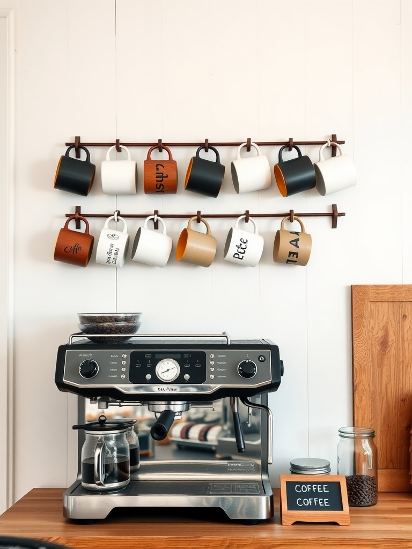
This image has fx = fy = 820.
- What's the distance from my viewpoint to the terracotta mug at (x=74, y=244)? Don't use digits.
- One hundred seventy-two centimetres
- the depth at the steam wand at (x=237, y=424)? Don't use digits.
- One hundred fifty-four centimetres
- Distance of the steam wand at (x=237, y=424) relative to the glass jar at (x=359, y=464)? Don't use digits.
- Twenty-nine centimetres
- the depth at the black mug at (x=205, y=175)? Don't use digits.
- One hundred seventy-one centimetres
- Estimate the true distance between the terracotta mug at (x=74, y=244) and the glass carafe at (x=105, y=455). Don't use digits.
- Forty-five centimetres
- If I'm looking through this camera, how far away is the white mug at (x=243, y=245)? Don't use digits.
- One hundred seventy-one centimetres
